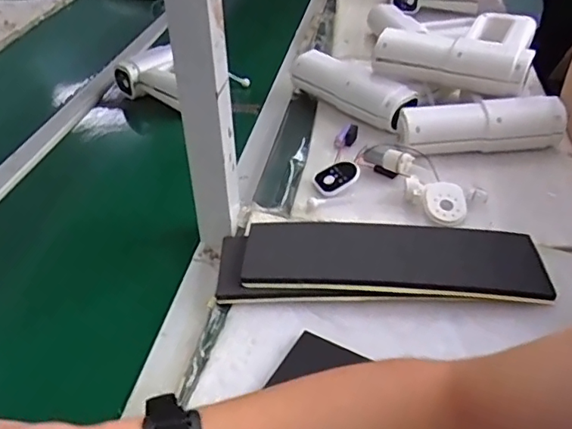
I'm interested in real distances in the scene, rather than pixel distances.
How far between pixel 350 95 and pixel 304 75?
0.381ft

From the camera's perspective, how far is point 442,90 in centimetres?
86.7

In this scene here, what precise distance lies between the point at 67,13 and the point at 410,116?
115.9 centimetres

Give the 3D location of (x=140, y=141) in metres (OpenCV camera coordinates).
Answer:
(-0.167, -0.084, 0.625)

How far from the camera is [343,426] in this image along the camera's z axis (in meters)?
0.38

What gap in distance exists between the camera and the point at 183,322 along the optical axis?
1.809 ft

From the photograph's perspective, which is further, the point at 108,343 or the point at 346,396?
the point at 108,343

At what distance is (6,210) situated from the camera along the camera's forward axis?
657 mm

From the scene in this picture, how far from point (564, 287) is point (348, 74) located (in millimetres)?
463

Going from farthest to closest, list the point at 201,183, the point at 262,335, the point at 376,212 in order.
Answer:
the point at 376,212
the point at 201,183
the point at 262,335

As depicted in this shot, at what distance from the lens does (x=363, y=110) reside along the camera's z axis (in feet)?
2.79

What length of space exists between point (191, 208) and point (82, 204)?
0.14 meters

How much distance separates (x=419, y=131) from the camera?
0.77 meters

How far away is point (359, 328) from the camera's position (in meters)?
0.54

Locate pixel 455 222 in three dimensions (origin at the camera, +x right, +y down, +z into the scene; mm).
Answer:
(198, 9, 662)

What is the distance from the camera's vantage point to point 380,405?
1.235 feet

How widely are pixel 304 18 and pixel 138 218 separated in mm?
830

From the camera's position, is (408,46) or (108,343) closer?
(108,343)

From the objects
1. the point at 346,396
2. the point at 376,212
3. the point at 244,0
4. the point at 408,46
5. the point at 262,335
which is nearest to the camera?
the point at 346,396

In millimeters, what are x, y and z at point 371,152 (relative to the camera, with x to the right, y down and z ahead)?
(115, -84, 756)

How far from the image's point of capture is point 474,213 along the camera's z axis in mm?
664

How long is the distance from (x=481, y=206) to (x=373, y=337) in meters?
0.23

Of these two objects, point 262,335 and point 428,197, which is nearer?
point 262,335
